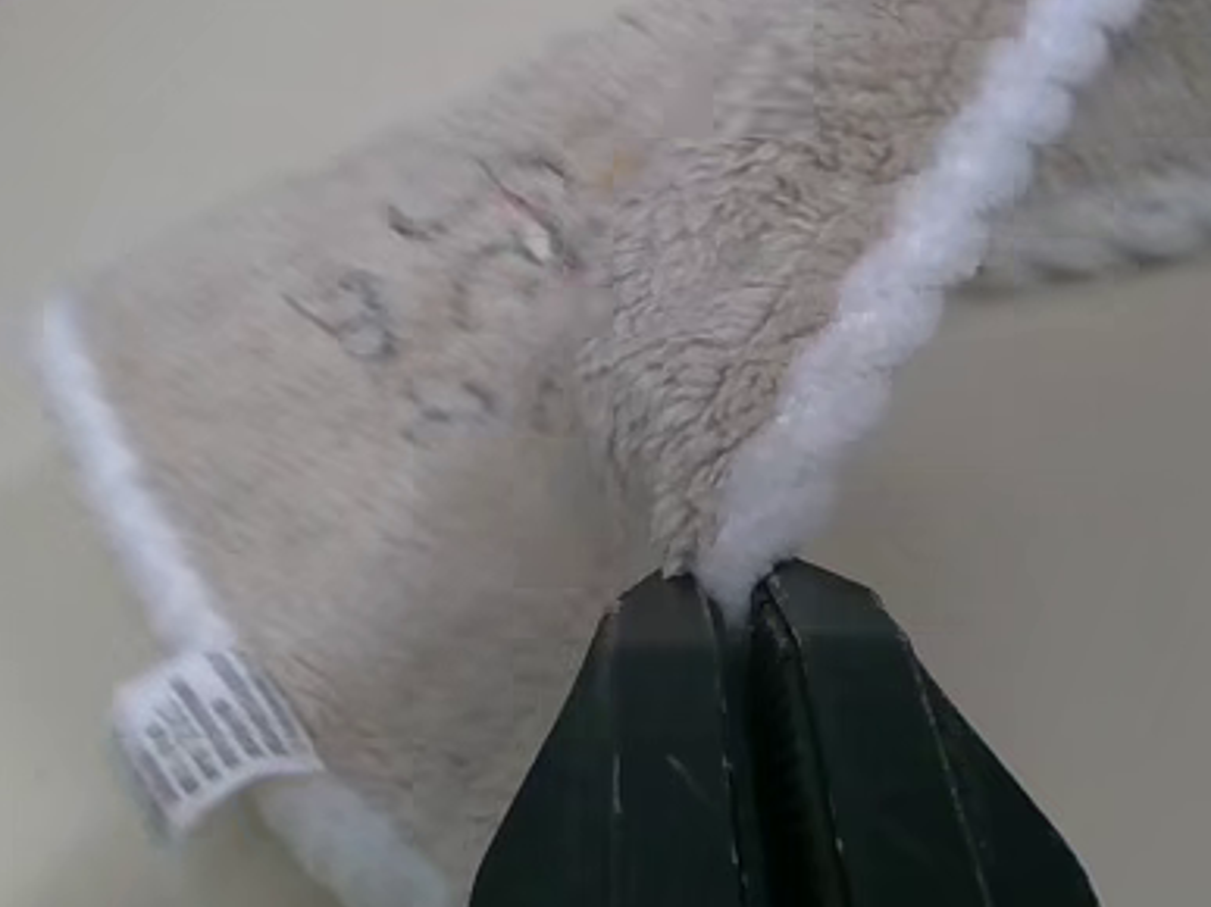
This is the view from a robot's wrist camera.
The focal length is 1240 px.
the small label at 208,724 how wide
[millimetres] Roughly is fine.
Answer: Around 19 millimetres across.
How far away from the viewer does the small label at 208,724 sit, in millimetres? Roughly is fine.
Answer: Looks like 136 millimetres.
